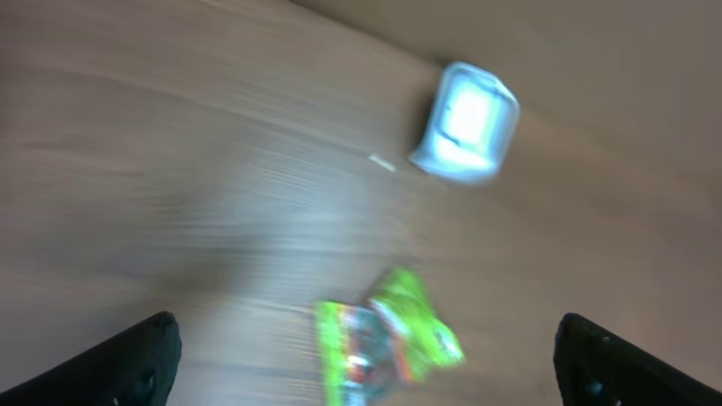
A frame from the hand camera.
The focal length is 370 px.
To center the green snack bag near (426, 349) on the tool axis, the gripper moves 0.083 meters right and 0.304 meters down.
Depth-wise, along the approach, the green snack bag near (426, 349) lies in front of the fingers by 0.271 meters.
